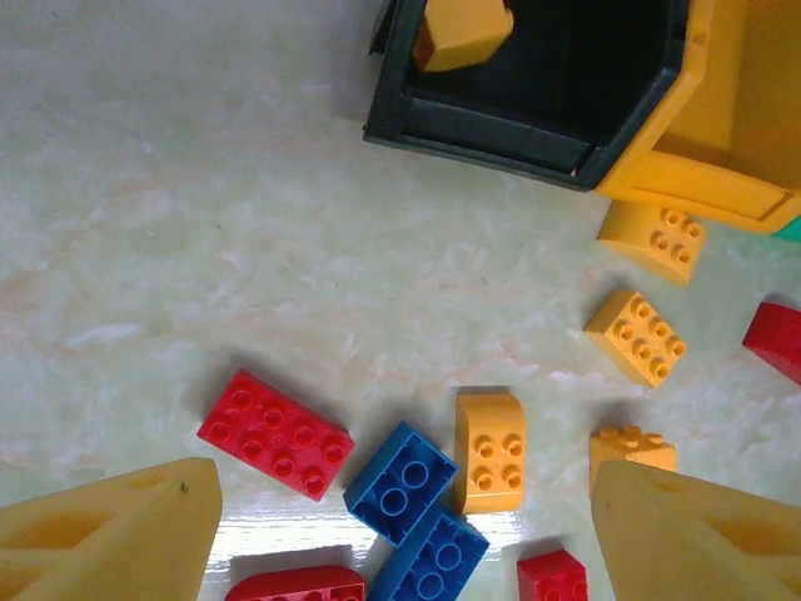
### Which side of the gripper, left or right, faces toward the red lego seen at (277, 433) in the camera image?
Left.

### If someone blew on the red lego seen at (277, 433) from the side facing the middle of the photo, which way would it drift in the image, left or right?
Left.

